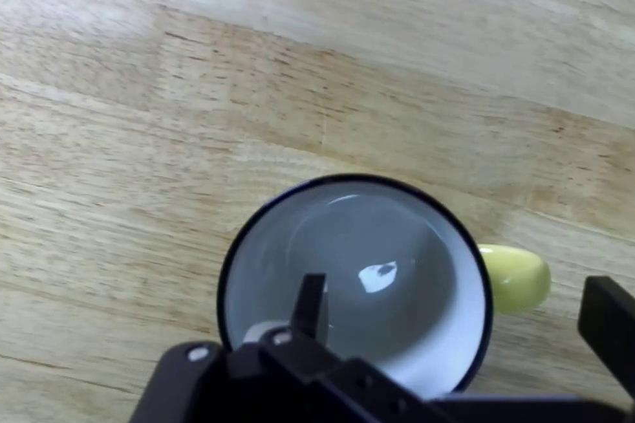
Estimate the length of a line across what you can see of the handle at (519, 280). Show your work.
True size ~ 2.8 cm
Edge pixels: (511, 246), (526, 310)
Size in the image = sqrt((526 - 511)**2 + (310 - 246)**2) = 66 px
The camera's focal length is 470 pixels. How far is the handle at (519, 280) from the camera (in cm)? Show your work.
Distance from the camera = focal length * true size / size in the image = 470 * 2.8 / 66 = 19.9 cm
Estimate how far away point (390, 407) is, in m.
0.084
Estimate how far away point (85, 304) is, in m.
0.256
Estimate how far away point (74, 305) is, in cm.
25.6
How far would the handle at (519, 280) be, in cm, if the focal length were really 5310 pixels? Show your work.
Distance from the camera = focal length * true size / size in the image = 5310 * 2.8 / 66 = 225.3 cm
